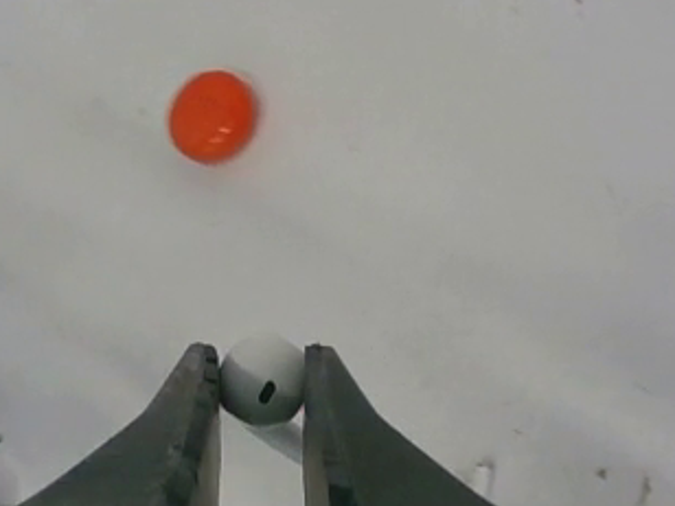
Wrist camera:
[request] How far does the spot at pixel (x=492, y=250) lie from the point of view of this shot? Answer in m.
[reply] About 0.38 m.
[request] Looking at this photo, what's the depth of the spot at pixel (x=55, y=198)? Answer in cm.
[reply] It's 49 cm away.
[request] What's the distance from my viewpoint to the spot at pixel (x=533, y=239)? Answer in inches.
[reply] Depth: 15 in.
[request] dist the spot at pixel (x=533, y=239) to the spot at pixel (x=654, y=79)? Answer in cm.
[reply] approx 8 cm
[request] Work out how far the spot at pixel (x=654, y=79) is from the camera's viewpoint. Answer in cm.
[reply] The camera is 37 cm from the spot at pixel (x=654, y=79).
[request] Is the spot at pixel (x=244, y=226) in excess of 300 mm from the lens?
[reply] Yep.
